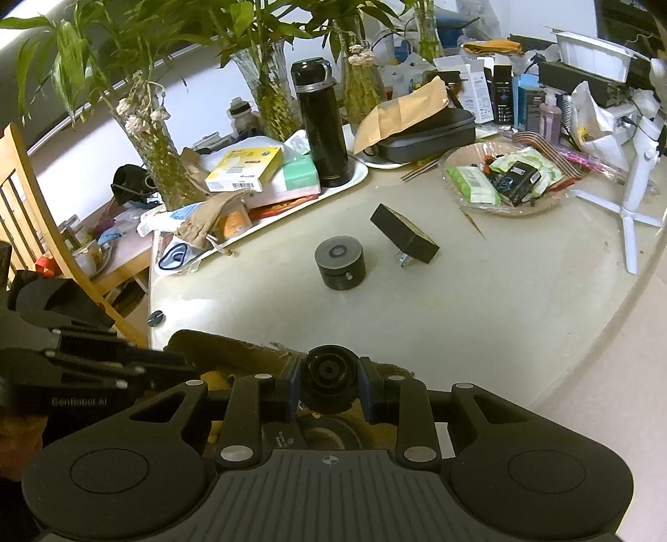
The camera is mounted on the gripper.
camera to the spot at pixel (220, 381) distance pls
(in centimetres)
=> Approximately 27.5 centimetres.
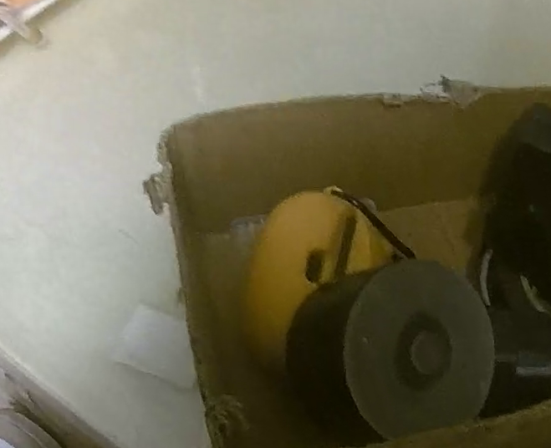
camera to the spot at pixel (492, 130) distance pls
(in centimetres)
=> Approximately 26.9 centimetres.
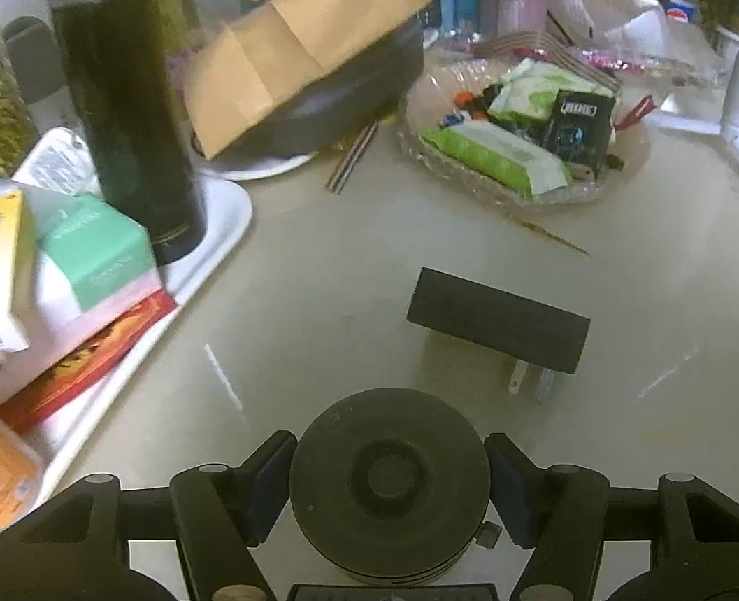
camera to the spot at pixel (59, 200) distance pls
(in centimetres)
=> Approximately 29.4 centimetres.
